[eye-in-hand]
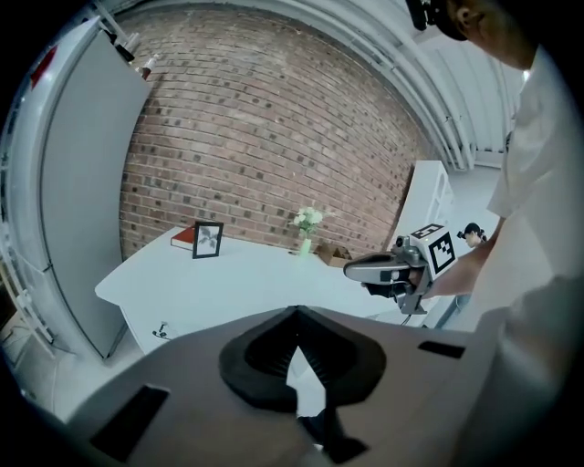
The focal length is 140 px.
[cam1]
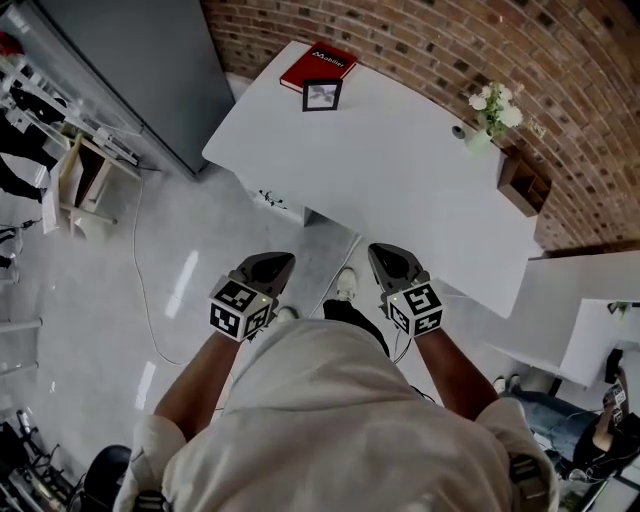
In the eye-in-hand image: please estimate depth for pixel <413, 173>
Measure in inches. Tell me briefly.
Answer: Close to 41.0in.
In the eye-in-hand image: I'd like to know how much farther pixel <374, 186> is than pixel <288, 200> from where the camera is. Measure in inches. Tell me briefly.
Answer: Approximately 6.8in.
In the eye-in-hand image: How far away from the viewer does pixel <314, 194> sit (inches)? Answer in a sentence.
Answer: It's about 34.9in away.
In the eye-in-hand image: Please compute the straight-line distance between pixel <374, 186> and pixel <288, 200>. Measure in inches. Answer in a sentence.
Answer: That's roughly 29.5in.
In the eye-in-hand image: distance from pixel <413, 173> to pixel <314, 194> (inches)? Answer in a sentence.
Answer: It comes to 44.0in.
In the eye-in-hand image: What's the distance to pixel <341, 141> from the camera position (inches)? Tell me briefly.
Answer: Roughly 32.1in from the viewpoint.
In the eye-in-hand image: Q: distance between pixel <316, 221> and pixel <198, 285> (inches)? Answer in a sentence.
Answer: That's roughly 25.7in.
